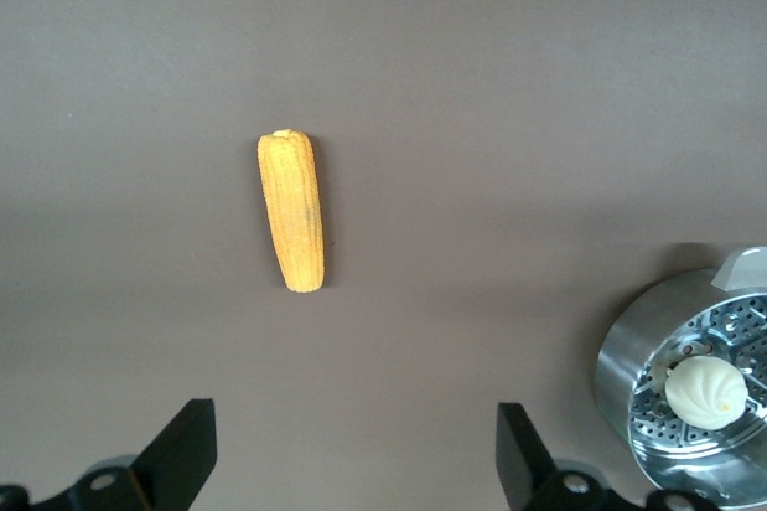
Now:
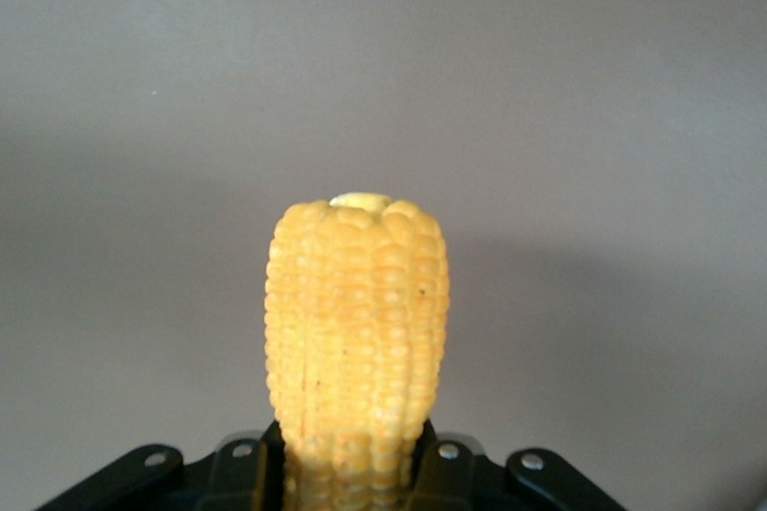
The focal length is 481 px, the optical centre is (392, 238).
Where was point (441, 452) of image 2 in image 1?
on the gripper
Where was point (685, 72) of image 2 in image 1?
[464, 17]
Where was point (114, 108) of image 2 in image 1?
[42, 133]
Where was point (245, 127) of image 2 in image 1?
[146, 127]
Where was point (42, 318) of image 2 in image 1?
[26, 310]
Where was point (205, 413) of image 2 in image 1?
[171, 358]
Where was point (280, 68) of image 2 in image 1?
[161, 77]
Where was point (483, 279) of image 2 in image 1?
[355, 206]
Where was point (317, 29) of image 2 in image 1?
[182, 41]
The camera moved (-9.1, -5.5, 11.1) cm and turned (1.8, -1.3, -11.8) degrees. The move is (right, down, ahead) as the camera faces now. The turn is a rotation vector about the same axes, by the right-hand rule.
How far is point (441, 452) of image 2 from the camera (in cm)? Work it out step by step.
Same point in image 1: it moves with the camera, so can't triangulate
Depth by eye: about 11.5 cm
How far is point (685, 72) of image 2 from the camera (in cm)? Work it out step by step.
Same point in image 1: (464, 17)
Lens distortion: small
Without the rotation = (464, 17) rotated by (-1.8, 1.3, 11.8) degrees = (516, 54)
Shift in x = 516 - 685 = -169 px
Pixels from centre = 516 - 392 = 124 px
Depth = (focal length * move right - pixels from centre * move ahead) / shift = (481 * (-9.1) - 124 * 11.1) / (-169) = (-4377.1 - 1376.4) / (-169) = -5753.5 / (-169) = 34.0 cm
